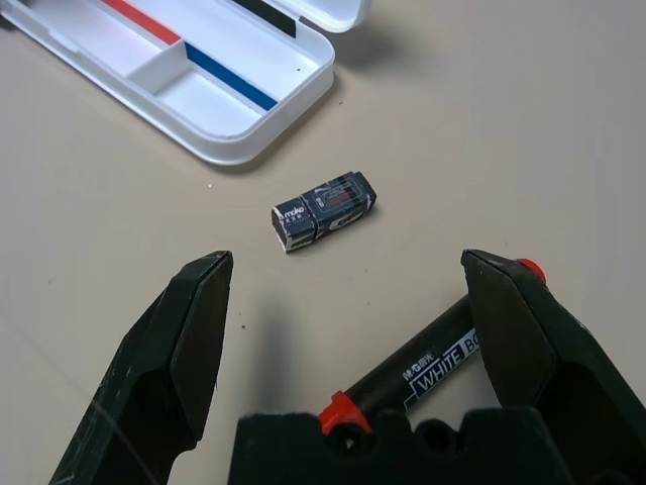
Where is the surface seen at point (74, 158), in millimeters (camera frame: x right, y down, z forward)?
(-106, -37, 172)

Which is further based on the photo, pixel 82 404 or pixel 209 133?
pixel 209 133

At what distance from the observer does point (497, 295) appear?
0.333 ft

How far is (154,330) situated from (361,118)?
15.4 centimetres

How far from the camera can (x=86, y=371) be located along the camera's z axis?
0.138 m

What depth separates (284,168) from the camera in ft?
0.607

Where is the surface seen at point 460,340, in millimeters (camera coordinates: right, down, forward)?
(53, 36, 147)

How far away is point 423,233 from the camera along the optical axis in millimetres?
173

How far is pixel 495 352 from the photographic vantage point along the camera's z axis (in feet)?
0.329

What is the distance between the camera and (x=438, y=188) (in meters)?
0.183

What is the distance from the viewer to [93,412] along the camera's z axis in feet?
0.220

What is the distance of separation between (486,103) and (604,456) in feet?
0.587

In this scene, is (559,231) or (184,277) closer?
(184,277)

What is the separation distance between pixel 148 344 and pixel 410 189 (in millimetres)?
136

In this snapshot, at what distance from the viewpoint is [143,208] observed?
167 mm

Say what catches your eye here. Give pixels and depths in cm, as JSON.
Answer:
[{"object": "red-and-black marker pen", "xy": [424, 369], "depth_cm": 14.1}, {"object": "small dark block", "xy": [323, 210], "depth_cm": 16.3}]

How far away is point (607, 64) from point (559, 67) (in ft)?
0.095

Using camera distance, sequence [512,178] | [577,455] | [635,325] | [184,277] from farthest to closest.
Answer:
[512,178], [635,325], [184,277], [577,455]
